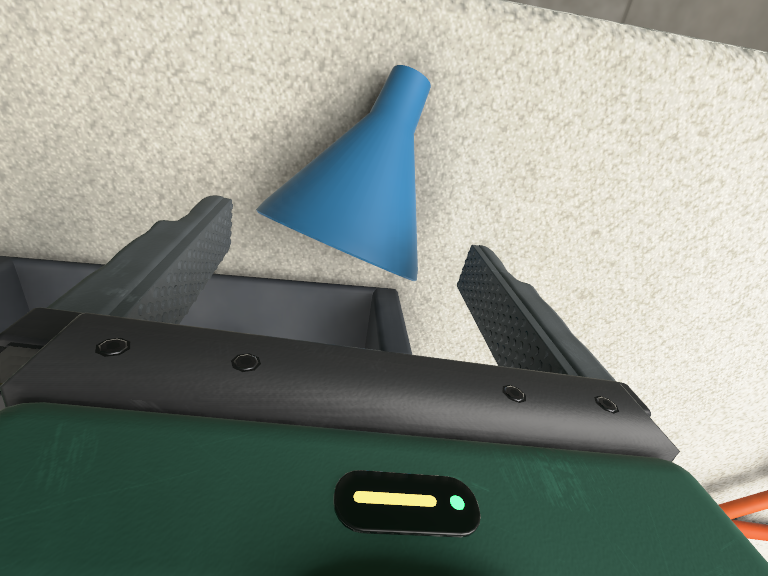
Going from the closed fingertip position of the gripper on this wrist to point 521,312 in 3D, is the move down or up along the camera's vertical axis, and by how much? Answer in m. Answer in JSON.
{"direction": "down", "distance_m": 0.028}

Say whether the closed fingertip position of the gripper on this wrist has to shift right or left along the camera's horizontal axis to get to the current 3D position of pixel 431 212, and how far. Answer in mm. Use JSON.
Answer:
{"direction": "right", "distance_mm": 48}

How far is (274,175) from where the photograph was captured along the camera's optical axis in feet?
0.827

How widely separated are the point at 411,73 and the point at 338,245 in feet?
0.351

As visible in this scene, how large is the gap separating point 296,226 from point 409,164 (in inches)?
2.90

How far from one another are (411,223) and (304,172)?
0.062m

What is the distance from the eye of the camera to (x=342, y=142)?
206 mm

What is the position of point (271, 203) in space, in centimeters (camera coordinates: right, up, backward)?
(-5.7, 4.3, -19.6)

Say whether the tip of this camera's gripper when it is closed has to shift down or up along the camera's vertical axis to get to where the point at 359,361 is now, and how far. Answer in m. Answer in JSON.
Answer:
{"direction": "down", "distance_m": 0.034}

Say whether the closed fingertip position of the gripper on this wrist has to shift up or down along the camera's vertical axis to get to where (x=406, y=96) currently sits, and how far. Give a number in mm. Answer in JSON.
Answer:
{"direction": "up", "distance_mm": 84}

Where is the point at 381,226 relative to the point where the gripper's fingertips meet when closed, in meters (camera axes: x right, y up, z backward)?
(0.013, 0.010, -0.007)

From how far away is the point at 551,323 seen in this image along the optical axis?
0.130 meters

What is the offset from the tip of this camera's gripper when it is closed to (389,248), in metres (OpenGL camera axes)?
(0.017, 0.000, -0.008)

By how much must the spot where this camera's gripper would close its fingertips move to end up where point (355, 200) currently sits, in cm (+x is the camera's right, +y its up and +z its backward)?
(0.1, 2.3, -0.4)

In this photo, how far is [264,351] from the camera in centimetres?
7.0

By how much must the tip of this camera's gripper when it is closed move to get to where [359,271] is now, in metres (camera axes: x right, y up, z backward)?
(-0.004, -0.008, -0.106)

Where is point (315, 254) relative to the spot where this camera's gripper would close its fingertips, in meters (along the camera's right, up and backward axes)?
(-0.035, 0.004, -0.097)

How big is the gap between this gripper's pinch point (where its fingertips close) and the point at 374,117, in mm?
77

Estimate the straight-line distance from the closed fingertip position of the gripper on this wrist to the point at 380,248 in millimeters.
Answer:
13

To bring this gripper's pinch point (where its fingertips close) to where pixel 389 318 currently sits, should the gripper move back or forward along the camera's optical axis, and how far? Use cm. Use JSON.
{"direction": "forward", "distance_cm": 7.4}
